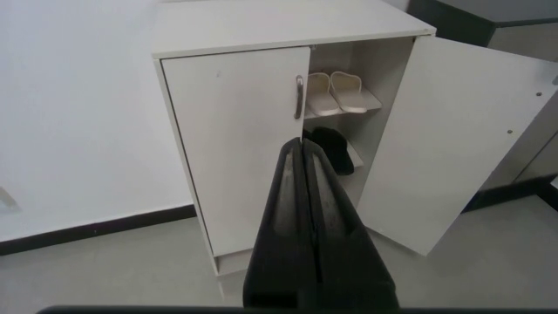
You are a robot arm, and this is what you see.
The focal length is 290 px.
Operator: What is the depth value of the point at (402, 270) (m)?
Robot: The point at (402, 270) sits about 1.055m away.
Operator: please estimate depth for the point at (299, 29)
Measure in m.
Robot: I'd say 0.513m.
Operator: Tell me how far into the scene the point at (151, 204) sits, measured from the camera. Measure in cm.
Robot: Its depth is about 105.3cm.
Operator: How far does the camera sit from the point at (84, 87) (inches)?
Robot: Depth: 28.4in.
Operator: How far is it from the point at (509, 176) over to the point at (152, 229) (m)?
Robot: approx 1.419m
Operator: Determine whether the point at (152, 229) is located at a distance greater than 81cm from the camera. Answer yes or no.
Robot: Yes.
